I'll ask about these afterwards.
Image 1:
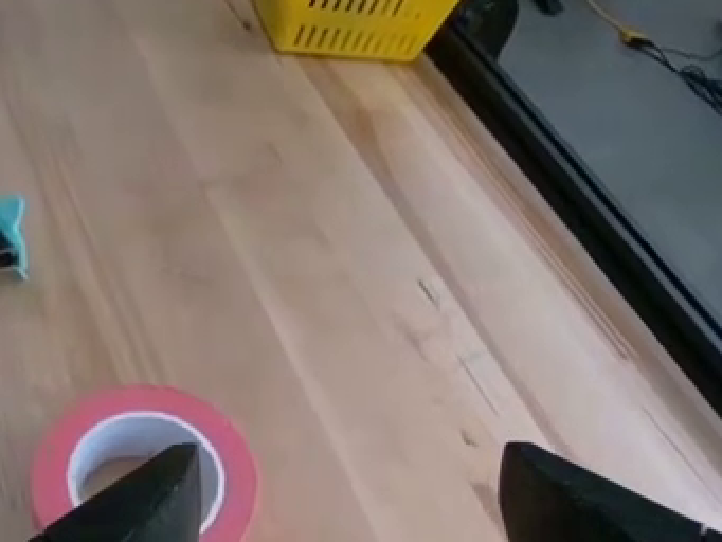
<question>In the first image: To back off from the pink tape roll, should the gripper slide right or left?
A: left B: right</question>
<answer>B</answer>
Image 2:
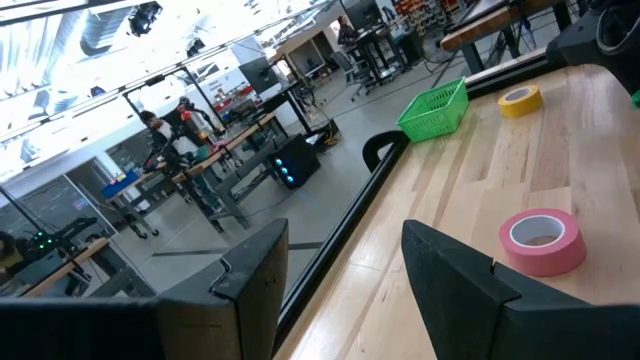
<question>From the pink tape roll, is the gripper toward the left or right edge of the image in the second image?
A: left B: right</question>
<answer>A</answer>
